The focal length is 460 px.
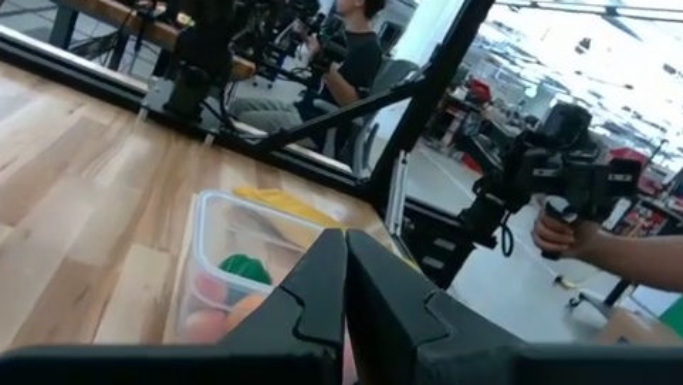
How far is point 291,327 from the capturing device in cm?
6.1

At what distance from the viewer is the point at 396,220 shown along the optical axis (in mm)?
767

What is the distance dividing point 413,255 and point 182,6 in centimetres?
60.1

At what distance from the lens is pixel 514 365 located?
0.039 m

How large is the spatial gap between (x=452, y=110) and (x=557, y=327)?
2.715 meters

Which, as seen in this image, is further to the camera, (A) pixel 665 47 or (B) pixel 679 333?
(A) pixel 665 47

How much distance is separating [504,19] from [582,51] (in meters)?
0.795

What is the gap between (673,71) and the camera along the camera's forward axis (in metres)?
4.023

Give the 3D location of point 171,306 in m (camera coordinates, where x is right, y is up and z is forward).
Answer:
(-0.135, -0.090, 0.358)

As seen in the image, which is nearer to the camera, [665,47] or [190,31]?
[190,31]

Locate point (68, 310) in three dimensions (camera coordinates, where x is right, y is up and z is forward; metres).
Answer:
(-0.187, -0.081, 0.304)

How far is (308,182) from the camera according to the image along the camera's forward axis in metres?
0.787

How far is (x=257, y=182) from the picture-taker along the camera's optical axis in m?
0.674

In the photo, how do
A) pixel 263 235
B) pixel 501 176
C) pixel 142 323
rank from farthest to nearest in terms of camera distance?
1. pixel 501 176
2. pixel 263 235
3. pixel 142 323

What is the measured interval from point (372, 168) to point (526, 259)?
157.69 inches

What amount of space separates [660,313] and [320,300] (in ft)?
14.118

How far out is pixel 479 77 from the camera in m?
4.864

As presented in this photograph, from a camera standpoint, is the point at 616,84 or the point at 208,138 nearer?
the point at 208,138

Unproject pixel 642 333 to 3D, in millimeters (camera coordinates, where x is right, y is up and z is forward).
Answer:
(1797, -839, 2902)

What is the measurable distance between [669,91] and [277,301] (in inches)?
196.50

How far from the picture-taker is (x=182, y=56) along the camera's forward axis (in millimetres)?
689

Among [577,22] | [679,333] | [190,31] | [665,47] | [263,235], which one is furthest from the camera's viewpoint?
[577,22]

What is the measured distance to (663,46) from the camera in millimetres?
4002
